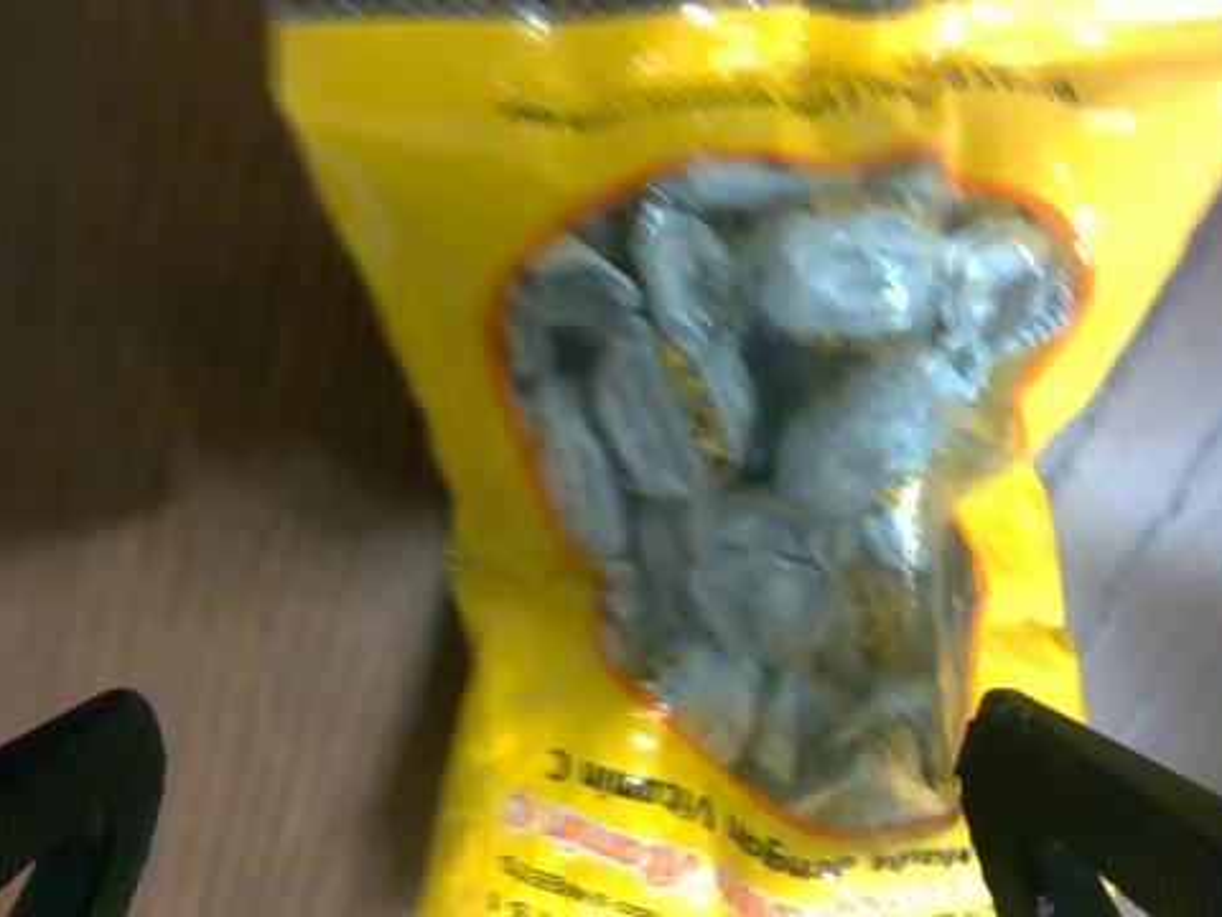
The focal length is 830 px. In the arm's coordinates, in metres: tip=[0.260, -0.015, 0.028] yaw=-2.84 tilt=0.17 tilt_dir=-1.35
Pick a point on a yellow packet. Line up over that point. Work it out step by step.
Yellow packet: pixel (765, 240)
Where the gripper would land: (555, 676)
Gap right in the image ~ 0.023 m
Gap up in the image ~ 0.057 m
Image right, in the arm's axes = (cos(yaw), sin(yaw)) = (cos(-2.84), sin(-2.84)) = (-0.955, -0.297)
Image up, in the arm's axes = (-sin(yaw), cos(yaw)) = (0.297, -0.955)
Move = gap right * image right + gap up * image up = 0.023 * (-0.955, -0.297) + 0.057 * (0.297, -0.955) = (-0.005, -0.061) m
Target = tip + move = (0.260, -0.015) + (-0.005, -0.061) = (0.255, -0.076) m
Distance to move = sqrt((-0.005)**2 + (-0.061)**2) = 0.061 m
Lined up before the move (within 0.02 m)? 0.061 >= 0.02, so no
